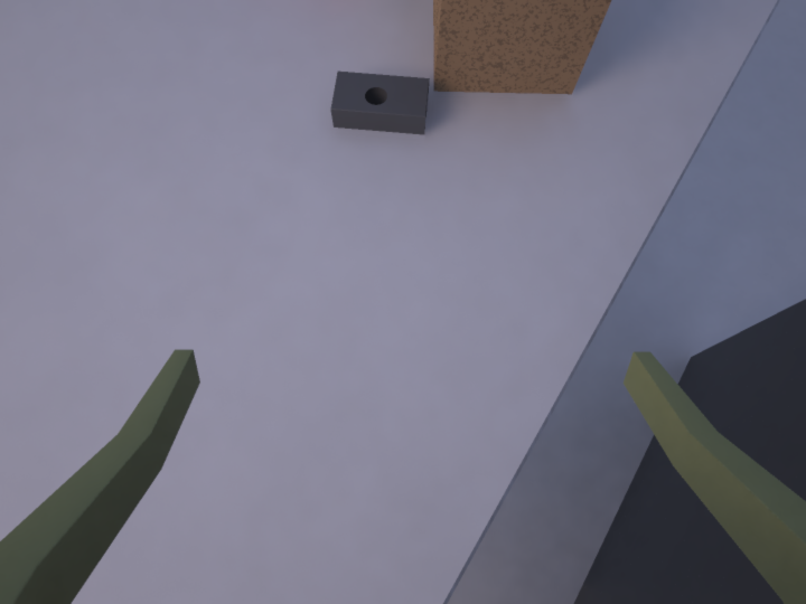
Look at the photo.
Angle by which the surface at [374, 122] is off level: 90 degrees
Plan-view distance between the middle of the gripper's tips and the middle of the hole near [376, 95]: 216 mm
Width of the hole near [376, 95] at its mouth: 15 mm
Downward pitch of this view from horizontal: 69 degrees
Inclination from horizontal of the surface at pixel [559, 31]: 90 degrees
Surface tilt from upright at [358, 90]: 89 degrees
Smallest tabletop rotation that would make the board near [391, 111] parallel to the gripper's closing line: 6 degrees
